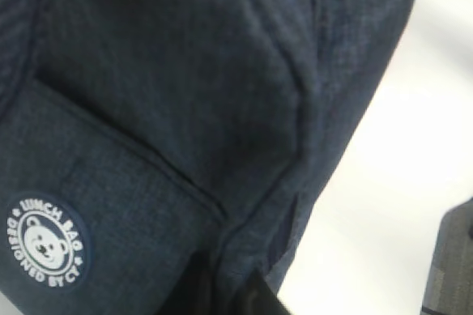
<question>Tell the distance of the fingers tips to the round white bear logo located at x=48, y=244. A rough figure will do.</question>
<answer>approx 6 cm</answer>
